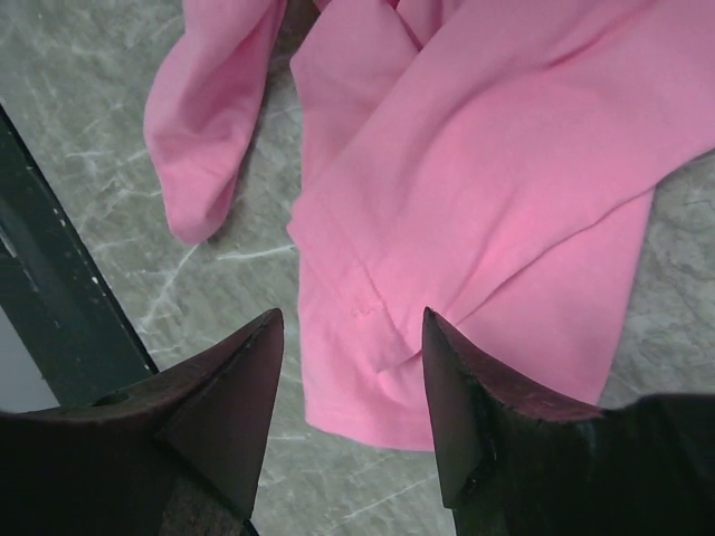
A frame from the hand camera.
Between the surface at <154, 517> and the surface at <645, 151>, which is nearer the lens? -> surface at <154, 517>
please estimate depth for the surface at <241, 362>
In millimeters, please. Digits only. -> 101
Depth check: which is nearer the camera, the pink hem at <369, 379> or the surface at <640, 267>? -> surface at <640, 267>
